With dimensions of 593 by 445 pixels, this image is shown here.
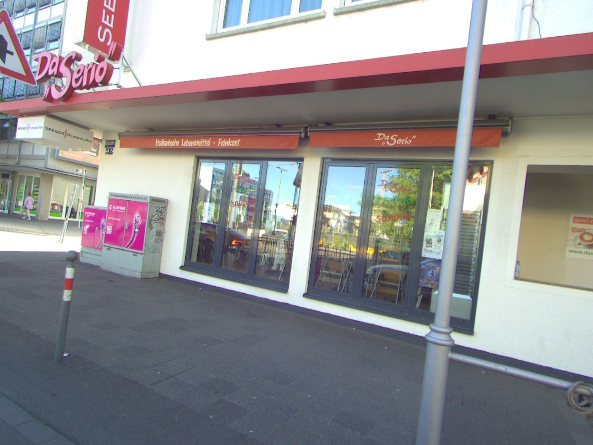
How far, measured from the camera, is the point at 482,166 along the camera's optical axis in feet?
17.6

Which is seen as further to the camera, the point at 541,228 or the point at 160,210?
the point at 160,210

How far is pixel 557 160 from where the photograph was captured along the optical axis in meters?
4.90

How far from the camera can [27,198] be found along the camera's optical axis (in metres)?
22.7

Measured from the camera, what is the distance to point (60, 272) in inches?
290

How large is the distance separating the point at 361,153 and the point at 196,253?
4254 millimetres

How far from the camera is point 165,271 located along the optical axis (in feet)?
26.4

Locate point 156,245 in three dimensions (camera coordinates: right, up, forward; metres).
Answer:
(-3.09, -0.48, 7.95)

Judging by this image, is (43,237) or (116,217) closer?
(116,217)

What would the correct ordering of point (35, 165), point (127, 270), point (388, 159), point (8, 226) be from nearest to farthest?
point (388, 159) < point (127, 270) < point (8, 226) < point (35, 165)

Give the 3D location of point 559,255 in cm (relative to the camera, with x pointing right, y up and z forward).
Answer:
(457, -56, 648)

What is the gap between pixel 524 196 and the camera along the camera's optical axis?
5.03m

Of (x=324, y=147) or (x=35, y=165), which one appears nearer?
(x=324, y=147)

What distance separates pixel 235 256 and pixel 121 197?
5.11 metres

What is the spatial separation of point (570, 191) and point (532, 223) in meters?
0.78

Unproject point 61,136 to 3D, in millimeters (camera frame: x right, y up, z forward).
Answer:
(-5659, 1990, 8715)

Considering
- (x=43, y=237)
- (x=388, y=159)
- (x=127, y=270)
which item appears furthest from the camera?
(x=43, y=237)

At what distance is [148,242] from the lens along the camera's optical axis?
7.75 m

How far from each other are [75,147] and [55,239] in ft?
25.6

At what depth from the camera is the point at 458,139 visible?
6.64ft

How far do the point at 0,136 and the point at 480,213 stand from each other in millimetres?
34043

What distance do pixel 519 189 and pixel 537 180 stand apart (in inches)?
83.2

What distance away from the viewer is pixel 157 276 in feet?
26.4
